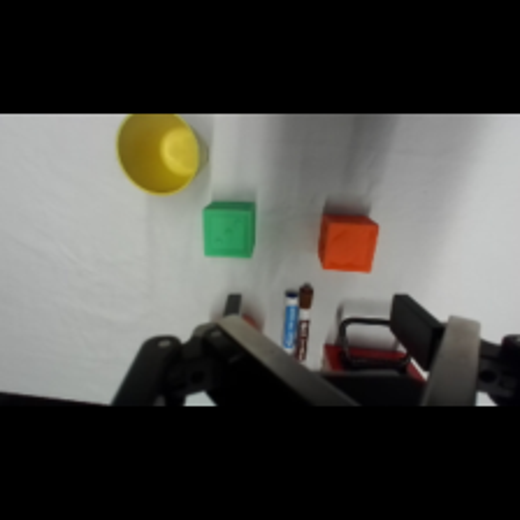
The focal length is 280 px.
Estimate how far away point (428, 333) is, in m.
0.115
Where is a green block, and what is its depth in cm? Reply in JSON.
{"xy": [230, 228], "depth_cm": 31.7}
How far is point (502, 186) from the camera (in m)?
0.334
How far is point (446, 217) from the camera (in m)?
0.348
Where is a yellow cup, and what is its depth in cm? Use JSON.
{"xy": [161, 154], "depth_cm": 33.8}
